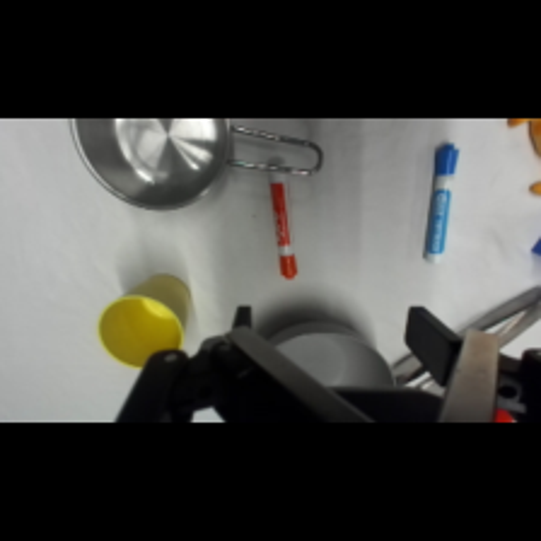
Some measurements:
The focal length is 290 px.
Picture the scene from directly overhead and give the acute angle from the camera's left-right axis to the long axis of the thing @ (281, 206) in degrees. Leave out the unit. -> 82
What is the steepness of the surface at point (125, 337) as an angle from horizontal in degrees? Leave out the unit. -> 81
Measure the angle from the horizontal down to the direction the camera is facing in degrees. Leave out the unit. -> 71
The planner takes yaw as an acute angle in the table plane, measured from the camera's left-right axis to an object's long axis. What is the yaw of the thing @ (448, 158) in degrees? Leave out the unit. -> 87
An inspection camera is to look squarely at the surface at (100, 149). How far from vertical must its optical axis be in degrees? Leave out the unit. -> 83
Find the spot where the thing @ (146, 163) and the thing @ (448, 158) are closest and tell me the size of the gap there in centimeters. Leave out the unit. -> 13.2
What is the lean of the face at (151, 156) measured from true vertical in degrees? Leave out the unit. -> 88
